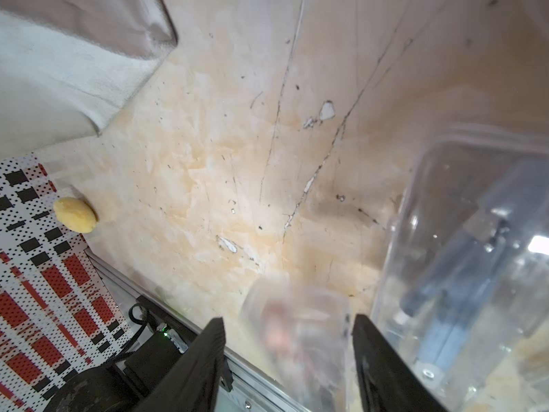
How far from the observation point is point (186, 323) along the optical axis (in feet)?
0.98

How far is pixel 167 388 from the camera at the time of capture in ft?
0.21

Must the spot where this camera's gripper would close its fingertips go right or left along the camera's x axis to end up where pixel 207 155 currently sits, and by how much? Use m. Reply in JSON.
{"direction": "left", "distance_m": 0.045}

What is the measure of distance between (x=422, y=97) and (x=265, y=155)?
0.230 ft

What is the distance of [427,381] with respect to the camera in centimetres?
12.1

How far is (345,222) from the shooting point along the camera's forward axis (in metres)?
0.11

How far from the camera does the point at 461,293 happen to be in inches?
3.62

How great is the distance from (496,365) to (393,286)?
50 mm

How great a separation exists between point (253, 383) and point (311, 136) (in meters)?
0.26

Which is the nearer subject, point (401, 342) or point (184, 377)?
point (184, 377)

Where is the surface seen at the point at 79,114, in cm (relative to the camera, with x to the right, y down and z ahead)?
(-14.7, -6.4, 17.7)

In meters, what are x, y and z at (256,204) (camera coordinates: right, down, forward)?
(-0.011, -0.001, 0.137)

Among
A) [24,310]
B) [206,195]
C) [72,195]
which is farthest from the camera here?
[24,310]

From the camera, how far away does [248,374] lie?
24.9 cm

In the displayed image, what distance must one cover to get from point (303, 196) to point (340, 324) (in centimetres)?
7.9

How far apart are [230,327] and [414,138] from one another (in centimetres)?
22.5

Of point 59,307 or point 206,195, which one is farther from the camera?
point 59,307

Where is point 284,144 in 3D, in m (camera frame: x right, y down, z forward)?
(0.005, -0.027, 0.110)

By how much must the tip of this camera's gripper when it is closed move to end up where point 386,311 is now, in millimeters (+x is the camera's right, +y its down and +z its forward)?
(53, 0, 21)

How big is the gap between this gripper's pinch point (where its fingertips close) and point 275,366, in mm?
144

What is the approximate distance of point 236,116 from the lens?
0.389 feet

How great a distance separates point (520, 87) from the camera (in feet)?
0.20

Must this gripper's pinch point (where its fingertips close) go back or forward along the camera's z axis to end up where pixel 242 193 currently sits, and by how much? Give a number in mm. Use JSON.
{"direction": "forward", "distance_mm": 45}

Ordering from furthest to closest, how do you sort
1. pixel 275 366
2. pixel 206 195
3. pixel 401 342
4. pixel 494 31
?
pixel 275 366
pixel 206 195
pixel 401 342
pixel 494 31

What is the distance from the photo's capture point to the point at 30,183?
0.44 meters

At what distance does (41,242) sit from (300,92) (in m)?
0.60

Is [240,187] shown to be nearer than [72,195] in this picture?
Yes
